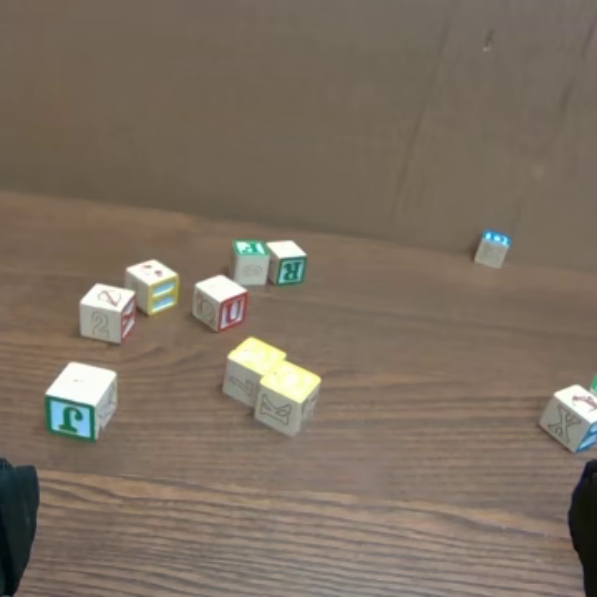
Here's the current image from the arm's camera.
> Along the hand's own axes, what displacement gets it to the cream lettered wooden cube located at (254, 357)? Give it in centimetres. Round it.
left by 2 cm, then down by 12 cm, then forward by 23 cm
